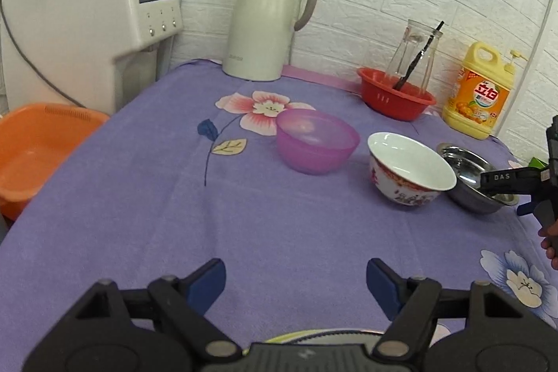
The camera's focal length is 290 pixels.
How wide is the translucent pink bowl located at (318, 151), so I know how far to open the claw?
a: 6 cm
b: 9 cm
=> b
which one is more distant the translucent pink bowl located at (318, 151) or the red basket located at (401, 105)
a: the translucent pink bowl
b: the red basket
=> b
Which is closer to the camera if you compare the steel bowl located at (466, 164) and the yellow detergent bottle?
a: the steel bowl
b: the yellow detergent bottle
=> a
